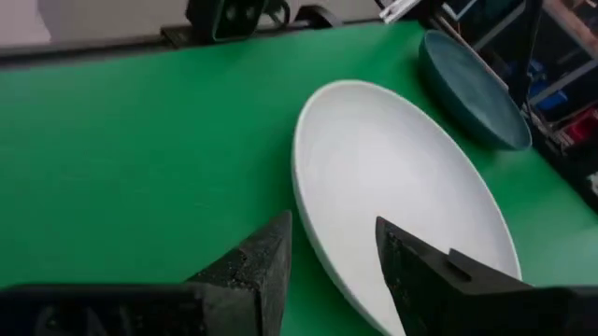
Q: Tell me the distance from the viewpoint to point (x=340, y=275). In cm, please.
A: Close to 14.4 cm.
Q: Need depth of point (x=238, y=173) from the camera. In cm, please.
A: It's roughly 17.9 cm from the lens.
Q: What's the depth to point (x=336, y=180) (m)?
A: The camera is 0.206 m from point (x=336, y=180).
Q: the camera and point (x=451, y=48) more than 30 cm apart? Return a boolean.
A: True
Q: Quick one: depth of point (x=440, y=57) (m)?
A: Approximately 0.438 m.
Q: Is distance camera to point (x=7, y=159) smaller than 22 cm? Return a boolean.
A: True
